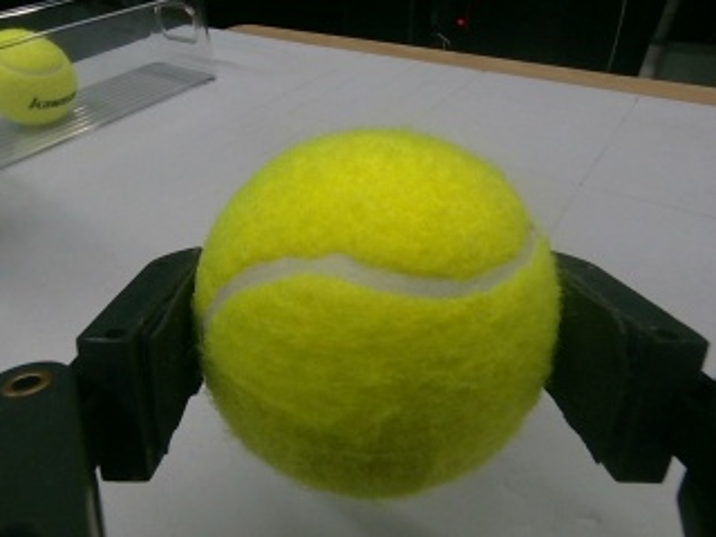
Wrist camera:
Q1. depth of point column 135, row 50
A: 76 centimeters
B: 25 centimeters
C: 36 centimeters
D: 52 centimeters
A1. C

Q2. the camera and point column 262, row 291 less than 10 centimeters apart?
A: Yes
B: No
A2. A

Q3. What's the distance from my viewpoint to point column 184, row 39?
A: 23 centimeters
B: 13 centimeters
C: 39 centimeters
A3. C

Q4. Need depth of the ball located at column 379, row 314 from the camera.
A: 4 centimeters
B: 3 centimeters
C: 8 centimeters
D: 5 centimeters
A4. D

